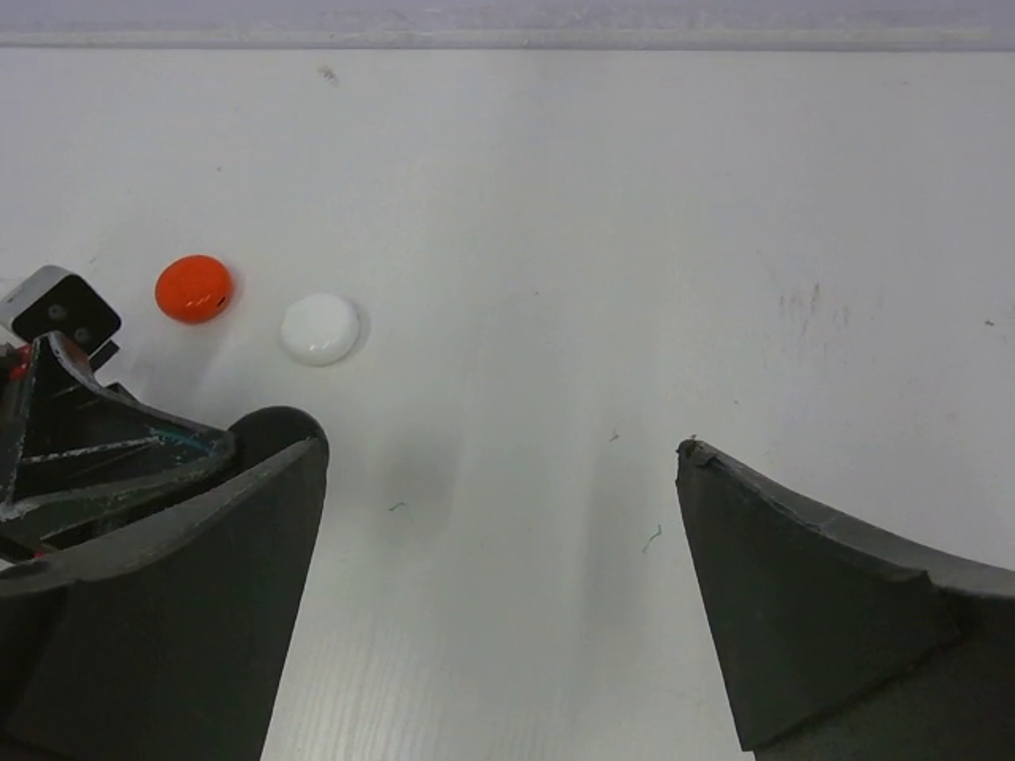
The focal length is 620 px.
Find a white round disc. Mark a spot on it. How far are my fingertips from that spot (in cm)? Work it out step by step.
Where the fingertips would meet: at (499, 452), depth ≈ 14.9 cm
White round disc: at (319, 332), depth ≈ 37.4 cm
Ahead = object depth − fingertip depth = 37.4 − 14.9 = 22.5 cm
Right of the fingertips ≈ -11.2 cm
Down from the fingertips ≈ -4.7 cm
Straight-line distance = √(ahead² + right² + down²) = √(22.5² + (-11.2)² + (-4.7)²) = 25.6 cm
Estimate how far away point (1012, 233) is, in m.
0.379
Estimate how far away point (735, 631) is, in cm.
11.2
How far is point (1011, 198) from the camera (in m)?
0.391
